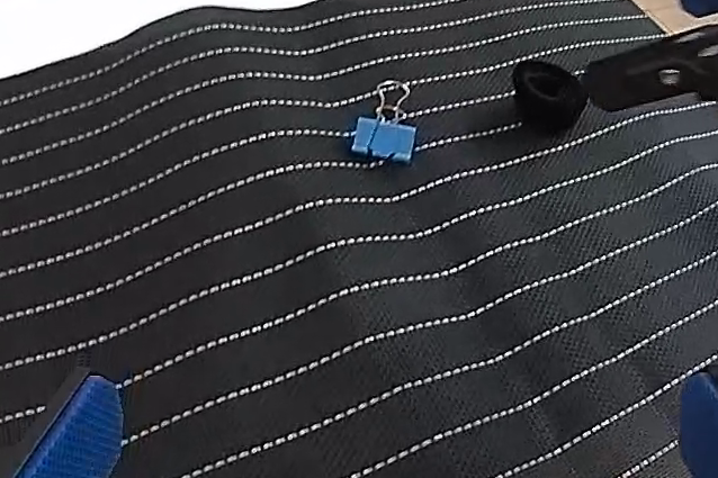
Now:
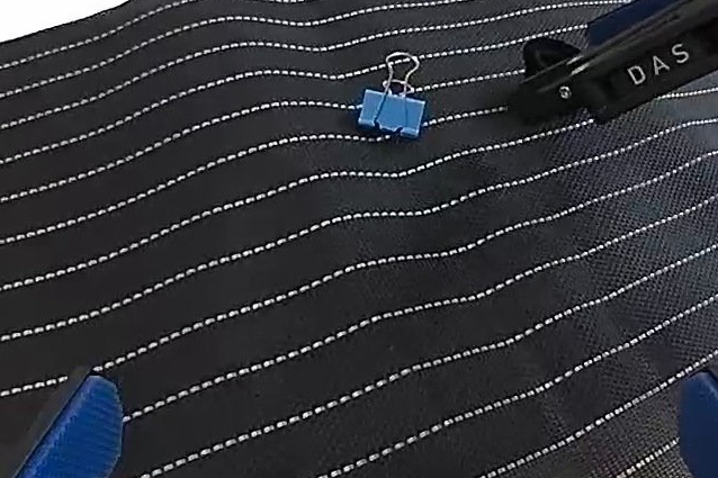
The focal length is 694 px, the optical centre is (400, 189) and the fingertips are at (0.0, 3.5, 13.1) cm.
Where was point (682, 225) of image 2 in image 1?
[669, 241]
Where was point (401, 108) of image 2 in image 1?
[392, 135]
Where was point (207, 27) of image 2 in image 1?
[207, 59]
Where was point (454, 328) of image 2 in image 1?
[444, 347]
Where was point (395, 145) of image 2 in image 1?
[388, 171]
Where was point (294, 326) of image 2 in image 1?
[291, 348]
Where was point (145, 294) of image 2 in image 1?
[150, 319]
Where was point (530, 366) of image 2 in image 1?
[518, 382]
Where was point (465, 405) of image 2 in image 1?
[455, 420]
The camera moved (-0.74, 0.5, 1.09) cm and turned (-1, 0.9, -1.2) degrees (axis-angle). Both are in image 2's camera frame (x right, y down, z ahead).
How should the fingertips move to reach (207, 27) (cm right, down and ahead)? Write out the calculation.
Same point in image 1: (207, 59)
Lens distortion: too large to triangulate
Estimated depth ≈ 30.2 cm
Right of the camera ≈ -8.8 cm
Down from the camera ≈ -7.4 cm
Offset = (right, down, depth) - fingertips = (-8.8, -7.4, 30.2) - (0.0, 3.5, 13.1) = (-8.8, -10.9, 17.1) cm
Between the fingers? no
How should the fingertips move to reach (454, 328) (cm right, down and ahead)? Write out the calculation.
Same point in image 1: (444, 347)
Lens distortion: small
Corrected for the turn = (444, 347) rotated by (1, -0.9, 1.2) degrees = (430, 335)
Shift in x = 430 - 454 = -24 px
Pixels from centre = 430 - 400 = 30 px
Depth = (focal length * move right - pixels from centre * move ahead) / shift = (694 * (-0.74) - 30 * 1.09) / (-24) = (-513.56 - 32.7) / (-24) = -546.26 / (-24) = 22.8 cm
Right of the camera = (x - centre x) * depth / focal length = (454 - 400) * 22.8 / 694 = 1.8 cm
Down from the camera = (y - centre y) * depth / focal length = (328 - 189) * 22.8 / 694 = 4.6 cm
Offset = (right, down, depth) - fingertips = (1.8, 4.6, 22.8) - (0.0, 3.5, 13.1) = (1.8, 1.1, 9.7) cm
Between the fingers? no
